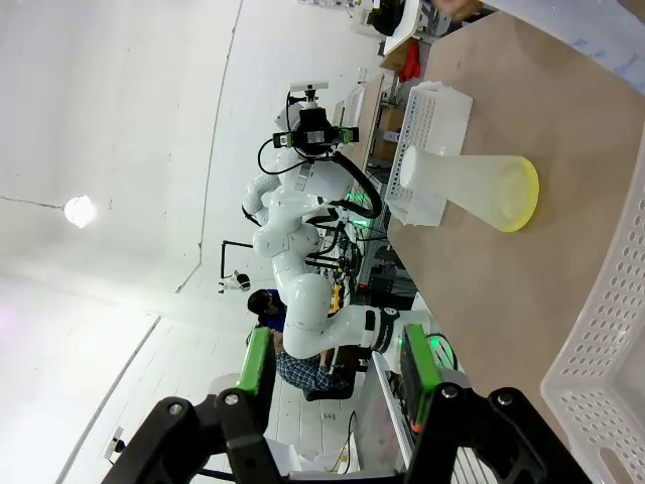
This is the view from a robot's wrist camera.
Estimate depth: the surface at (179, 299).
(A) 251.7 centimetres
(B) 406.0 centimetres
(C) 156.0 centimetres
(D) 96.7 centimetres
(B)
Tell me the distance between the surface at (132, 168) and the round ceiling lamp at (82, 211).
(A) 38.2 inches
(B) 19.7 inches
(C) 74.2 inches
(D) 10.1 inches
(A)
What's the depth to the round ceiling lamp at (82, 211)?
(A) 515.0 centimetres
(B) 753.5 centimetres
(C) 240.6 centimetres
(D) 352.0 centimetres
(D)
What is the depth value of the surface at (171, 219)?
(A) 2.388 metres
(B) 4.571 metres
(B)
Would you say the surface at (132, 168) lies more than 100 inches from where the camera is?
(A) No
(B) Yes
(B)
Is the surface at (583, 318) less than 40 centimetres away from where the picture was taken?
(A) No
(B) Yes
(B)
